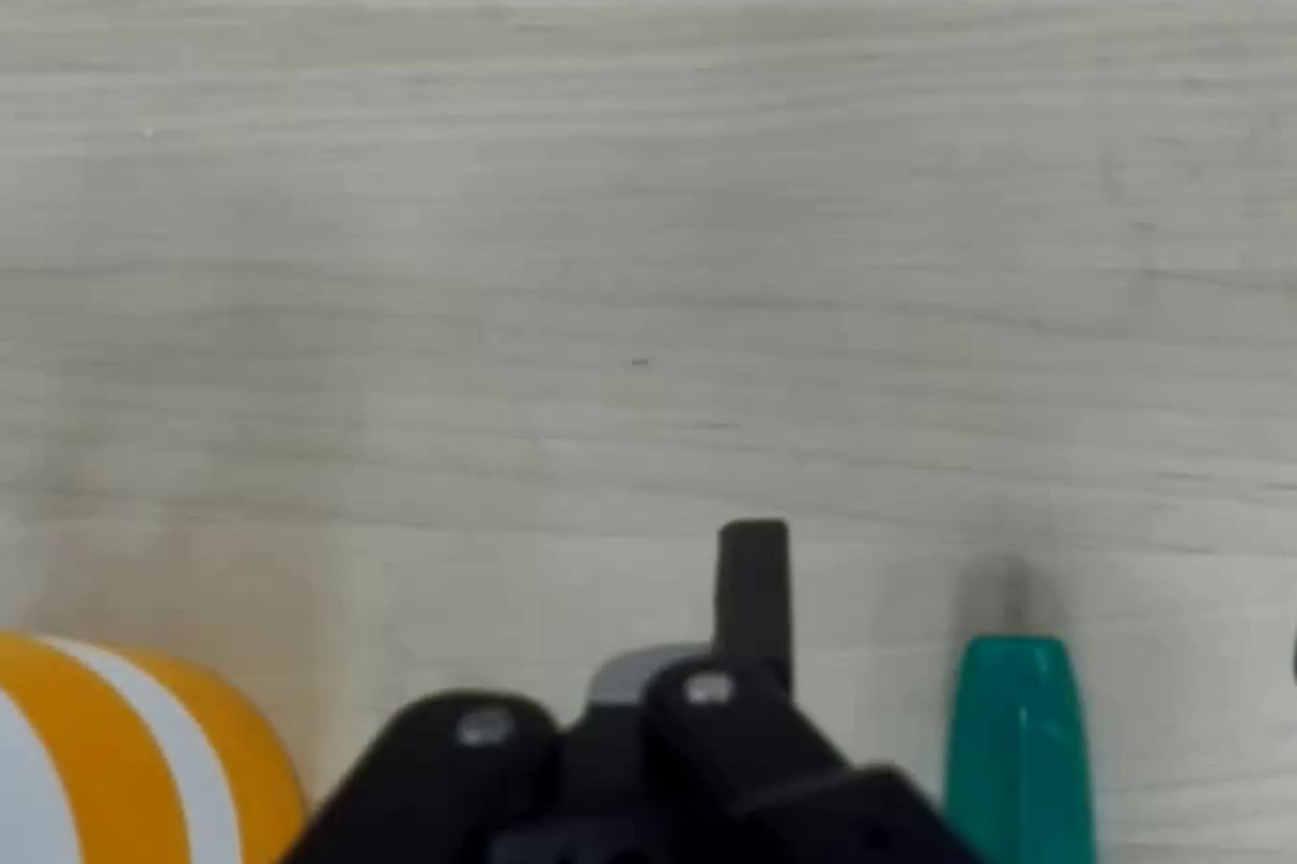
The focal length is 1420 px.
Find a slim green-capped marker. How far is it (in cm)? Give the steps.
Position in the image: (1023, 774)
Endpoints: (945, 774), (1088, 766)
Span in the image = sqrt((1088 - 945)^2 + (774 - 766)^2) = 143 px
True span: about 2.0 cm
Distance from the camera = focal length * true span / span in the image = 1420 * 2.0 / 143 = 19.9 cm
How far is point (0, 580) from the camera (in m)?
0.23
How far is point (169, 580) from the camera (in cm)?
22.6
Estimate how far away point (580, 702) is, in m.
0.22
